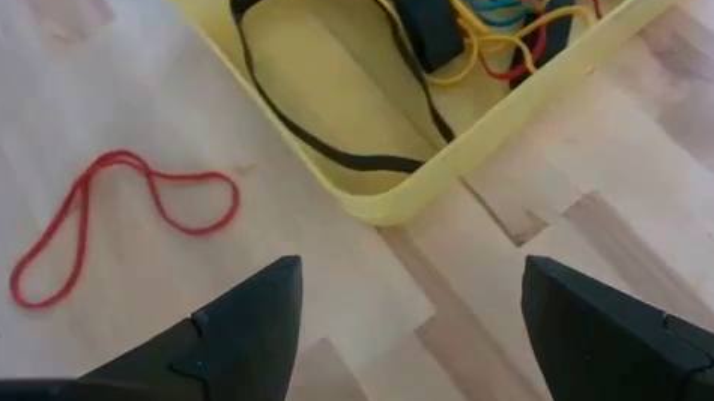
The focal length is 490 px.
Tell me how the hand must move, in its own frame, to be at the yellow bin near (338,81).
1.1 in to the left; 1.0 in up; 6.1 in forward
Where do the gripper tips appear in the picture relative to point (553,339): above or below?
above
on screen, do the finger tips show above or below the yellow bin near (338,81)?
below
